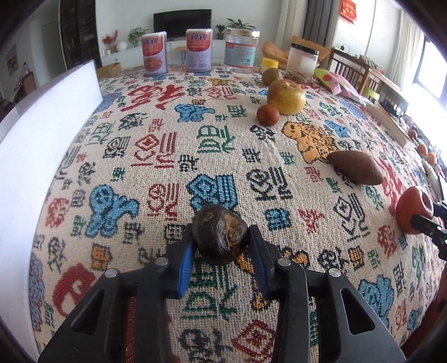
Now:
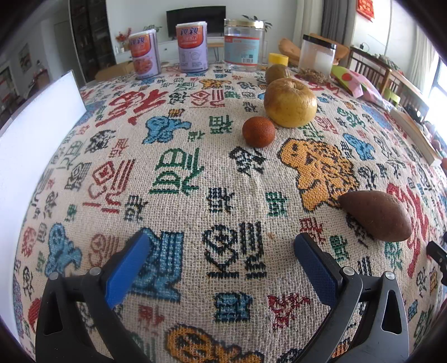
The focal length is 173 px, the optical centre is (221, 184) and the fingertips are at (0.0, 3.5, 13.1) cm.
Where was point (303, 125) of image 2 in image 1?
[295, 113]
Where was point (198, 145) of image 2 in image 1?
[225, 123]
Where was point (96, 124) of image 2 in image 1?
[121, 109]
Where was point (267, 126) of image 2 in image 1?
[275, 111]
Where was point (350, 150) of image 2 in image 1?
[331, 130]
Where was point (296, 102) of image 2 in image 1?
[292, 96]
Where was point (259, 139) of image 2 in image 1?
[270, 120]
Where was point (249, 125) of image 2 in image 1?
[263, 110]
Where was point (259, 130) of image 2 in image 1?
[270, 114]
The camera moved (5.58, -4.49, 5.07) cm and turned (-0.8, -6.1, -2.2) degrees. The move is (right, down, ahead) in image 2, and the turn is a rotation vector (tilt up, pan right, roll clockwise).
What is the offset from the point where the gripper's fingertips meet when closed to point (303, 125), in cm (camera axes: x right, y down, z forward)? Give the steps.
Match in image 1: (295, 113)
Lens distortion: too large to triangulate
Depth by eye ≈ 17.9 cm
Right of the camera ≈ 9.7 cm
Down from the camera ≈ -7.0 cm
From the fingertips = (right, down, depth) − fingertips = (9.7, -7.0, 17.9) − (0.0, 3.5, 13.1) = (9.7, -10.5, 4.8) cm
Between the fingers? no
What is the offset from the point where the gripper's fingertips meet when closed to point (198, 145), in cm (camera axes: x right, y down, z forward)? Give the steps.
Match in image 1: (225, 123)
Lens distortion: small
Corrected for the turn = (225, 123) rotated by (0.8, 6.1, 2.2) degrees = (246, 120)
Shift in x = 246 − 198 = 48 px
Pixels from centre = 246 − 221 = 25 px
Depth = (focal length × move right − pixels from centre × move ahead) ÷ shift = (173 × 5.58 − 25 × 5.07) ÷ 48 = (965.34 − 126.75) ÷ 48 = 838.59 ÷ 48 = 17.5 cm
Right of the camera ≈ -2.4 cm
Down from the camera ≈ -4.1 cm
From the fingertips = (right, down, depth) − fingertips = (-2.4, -4.1, 17.5) − (0.0, 3.5, 13.1) = (-2.4, -7.6, 4.4) cm
Between the fingers? no
